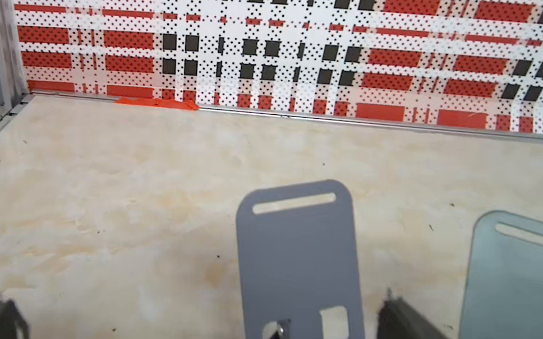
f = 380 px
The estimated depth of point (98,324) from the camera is 24.1 cm.
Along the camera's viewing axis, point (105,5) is 43.8 cm out.
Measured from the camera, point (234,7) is 46.8 cm away.
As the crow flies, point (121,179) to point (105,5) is 23.5 cm.
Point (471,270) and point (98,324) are 20.8 cm apart.
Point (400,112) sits 59.1 cm from the camera.
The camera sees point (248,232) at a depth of 16.8 cm.
